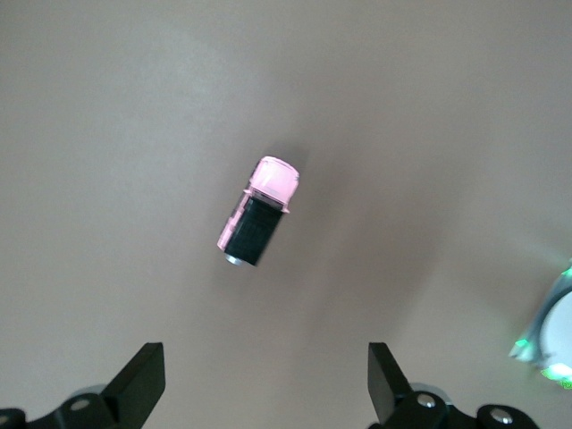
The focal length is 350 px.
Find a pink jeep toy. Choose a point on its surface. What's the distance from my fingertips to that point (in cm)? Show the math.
Where the fingertips would meet: at (267, 349), depth: about 16.4 cm
Pink jeep toy: at (251, 225), depth: about 38.7 cm
Ahead = object depth - fingertip depth = 38.7 - 16.4 = 22.3 cm
Right of the fingertips: about -3.1 cm
Down from the fingertips: about -5.4 cm
Distance = sqrt(ahead^2 + right^2 + down^2) = sqrt(22.3^2 + (-3.1)^2 + (-5.4)^2) = 23.2 cm
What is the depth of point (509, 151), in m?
0.474
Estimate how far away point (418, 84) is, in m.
0.433
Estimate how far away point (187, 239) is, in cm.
42.0
